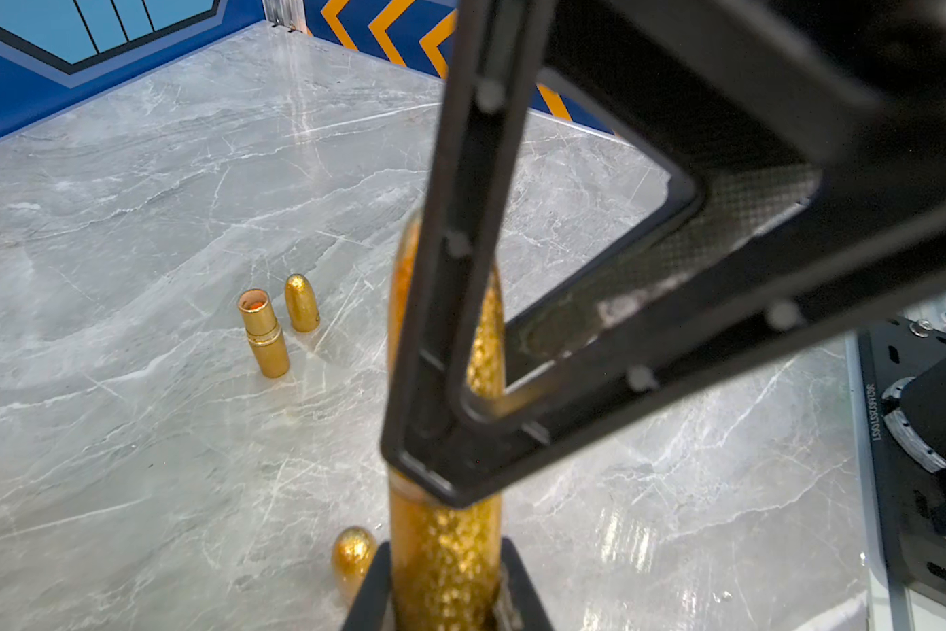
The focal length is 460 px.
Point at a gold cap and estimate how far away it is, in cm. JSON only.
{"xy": [300, 298], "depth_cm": 29.1}
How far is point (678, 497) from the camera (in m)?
0.26
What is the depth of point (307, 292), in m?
0.29
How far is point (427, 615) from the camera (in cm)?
7.2
